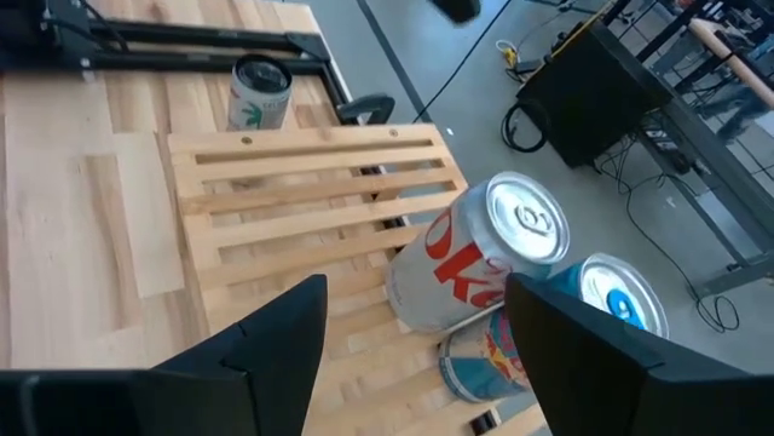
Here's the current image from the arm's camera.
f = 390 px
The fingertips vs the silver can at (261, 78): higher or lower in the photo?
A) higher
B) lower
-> B
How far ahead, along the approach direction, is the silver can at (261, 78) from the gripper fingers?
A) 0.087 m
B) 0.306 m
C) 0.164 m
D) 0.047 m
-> B
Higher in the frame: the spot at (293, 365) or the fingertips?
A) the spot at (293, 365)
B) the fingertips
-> B
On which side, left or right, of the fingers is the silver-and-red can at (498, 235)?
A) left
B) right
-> B
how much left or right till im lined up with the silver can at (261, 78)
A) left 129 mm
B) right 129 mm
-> A
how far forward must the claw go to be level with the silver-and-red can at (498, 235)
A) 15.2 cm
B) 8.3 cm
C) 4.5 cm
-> B
